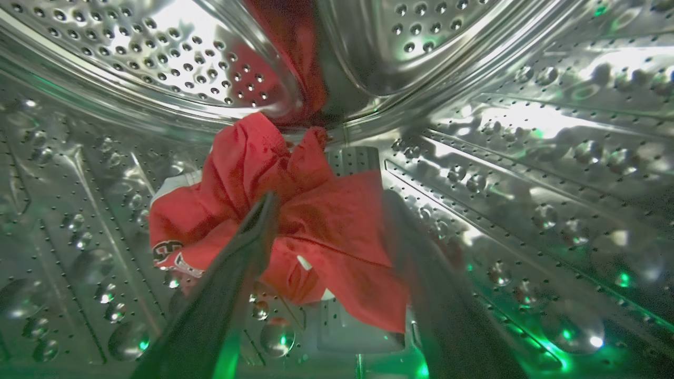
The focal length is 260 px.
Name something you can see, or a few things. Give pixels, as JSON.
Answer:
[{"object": "crumpled red garment", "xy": [316, 221]}]

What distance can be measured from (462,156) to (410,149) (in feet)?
0.186

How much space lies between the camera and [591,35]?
0.561 ft

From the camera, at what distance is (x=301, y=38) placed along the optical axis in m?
0.238

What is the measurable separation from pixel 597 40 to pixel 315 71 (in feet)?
0.743

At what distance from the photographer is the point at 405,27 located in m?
0.231

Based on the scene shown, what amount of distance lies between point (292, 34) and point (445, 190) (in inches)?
7.87

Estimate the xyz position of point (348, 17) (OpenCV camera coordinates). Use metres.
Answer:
(0.011, -0.144, 0.222)

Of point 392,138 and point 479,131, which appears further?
point 392,138

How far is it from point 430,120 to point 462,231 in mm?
119

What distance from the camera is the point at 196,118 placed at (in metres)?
0.307

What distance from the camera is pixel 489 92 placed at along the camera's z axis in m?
0.228

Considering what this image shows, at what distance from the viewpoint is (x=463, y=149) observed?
0.236m

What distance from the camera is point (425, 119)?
27.4 cm

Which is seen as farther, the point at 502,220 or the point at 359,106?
the point at 359,106

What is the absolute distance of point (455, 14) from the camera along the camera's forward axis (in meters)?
0.219

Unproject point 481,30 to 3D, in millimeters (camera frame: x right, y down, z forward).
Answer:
(127, -134, 221)
